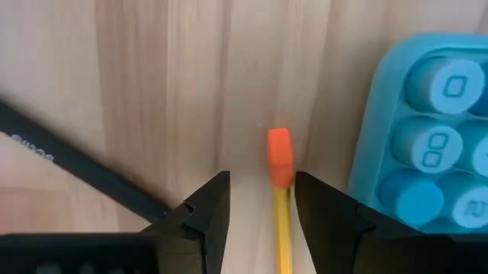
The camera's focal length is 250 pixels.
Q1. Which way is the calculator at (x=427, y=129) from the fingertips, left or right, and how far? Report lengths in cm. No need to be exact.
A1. Maybe 5 centimeters to the right.

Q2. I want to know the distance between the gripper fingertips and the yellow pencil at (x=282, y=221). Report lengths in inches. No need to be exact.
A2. Around 1 inch, I'd say.

